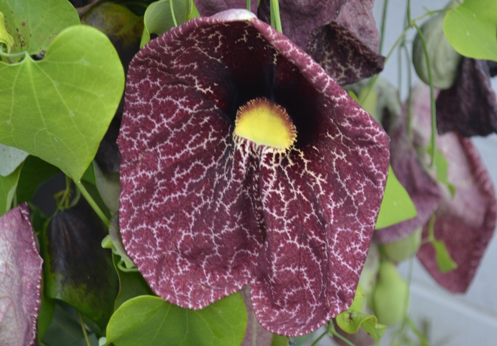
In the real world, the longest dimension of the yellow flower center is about 0.037 meters.
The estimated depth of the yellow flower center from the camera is 0.468 meters.
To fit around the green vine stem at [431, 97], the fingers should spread 0.003 meters.
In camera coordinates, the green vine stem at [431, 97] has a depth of 0.586 meters.
